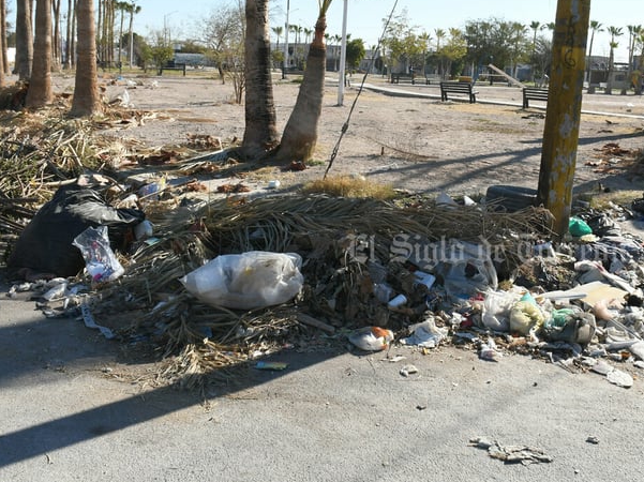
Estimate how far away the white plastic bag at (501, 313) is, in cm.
481.2
